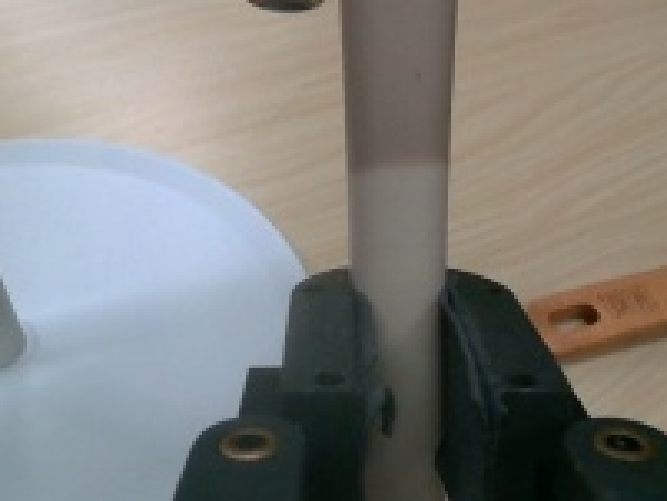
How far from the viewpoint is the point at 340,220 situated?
29.5 cm

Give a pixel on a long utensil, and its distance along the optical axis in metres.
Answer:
[399,51], 0.086 metres

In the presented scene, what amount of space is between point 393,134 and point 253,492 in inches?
1.77

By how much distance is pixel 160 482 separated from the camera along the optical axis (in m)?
0.198

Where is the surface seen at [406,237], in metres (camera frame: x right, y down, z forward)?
(0.009, -0.002, 0.088)

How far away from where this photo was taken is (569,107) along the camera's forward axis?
369mm

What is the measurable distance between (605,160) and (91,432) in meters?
0.257

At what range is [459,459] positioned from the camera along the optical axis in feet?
0.280

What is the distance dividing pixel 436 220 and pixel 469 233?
21.1cm

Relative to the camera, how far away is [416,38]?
0.280 ft

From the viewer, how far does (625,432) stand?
0.237 ft

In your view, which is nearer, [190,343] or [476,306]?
[476,306]

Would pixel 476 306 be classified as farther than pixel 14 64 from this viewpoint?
No

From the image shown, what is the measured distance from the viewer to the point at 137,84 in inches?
13.78

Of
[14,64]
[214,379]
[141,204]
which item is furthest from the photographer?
[14,64]

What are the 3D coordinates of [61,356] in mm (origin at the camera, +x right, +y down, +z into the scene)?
(-86, 34, 224)

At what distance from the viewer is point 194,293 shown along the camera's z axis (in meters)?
0.246

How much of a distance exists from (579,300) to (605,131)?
0.130 metres
